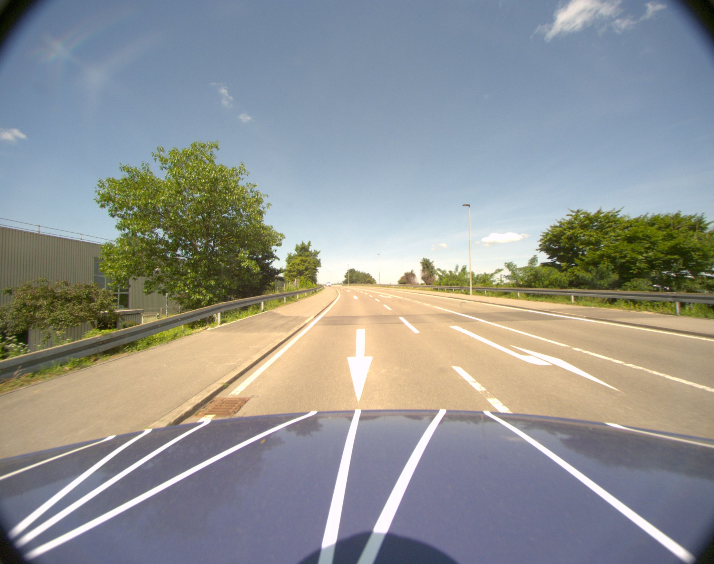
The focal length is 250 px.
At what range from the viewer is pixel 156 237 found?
13458mm

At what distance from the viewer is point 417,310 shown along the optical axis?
1370cm

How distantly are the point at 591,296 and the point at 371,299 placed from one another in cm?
1499

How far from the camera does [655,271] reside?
11314 millimetres

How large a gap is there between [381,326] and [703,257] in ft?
46.5

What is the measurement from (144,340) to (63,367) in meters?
1.52

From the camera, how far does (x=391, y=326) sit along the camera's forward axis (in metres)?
9.14

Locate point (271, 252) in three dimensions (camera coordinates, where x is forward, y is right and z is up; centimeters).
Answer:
(2195, -759, 287)

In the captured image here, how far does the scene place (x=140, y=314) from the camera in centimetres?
2054

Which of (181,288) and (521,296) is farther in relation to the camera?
(521,296)

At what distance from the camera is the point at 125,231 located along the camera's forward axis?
38.8ft

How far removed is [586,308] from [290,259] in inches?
2025

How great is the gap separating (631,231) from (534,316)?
9.04 meters

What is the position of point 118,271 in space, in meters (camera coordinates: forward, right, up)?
(13.21, -12.64, 0.68)

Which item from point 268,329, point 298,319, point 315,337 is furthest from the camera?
point 298,319

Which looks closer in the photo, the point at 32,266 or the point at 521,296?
the point at 521,296

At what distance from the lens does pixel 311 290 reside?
88.7 ft

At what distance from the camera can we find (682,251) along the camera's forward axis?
11071 millimetres

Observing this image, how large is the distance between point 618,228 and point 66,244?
42519 mm

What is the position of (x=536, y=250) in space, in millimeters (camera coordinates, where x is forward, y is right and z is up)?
(17266, 12236, 2338)

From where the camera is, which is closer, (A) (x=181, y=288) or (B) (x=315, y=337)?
(B) (x=315, y=337)

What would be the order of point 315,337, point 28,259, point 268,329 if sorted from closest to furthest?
point 315,337 < point 268,329 < point 28,259

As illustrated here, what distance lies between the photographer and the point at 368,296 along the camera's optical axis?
27748 mm
